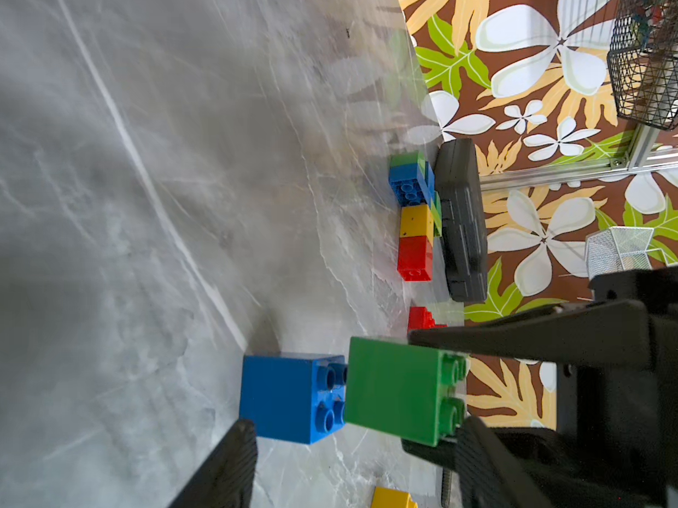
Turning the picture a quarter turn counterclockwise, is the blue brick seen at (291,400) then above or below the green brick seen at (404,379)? below
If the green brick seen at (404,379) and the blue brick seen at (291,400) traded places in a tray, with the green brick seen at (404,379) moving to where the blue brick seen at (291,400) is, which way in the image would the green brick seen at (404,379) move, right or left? left
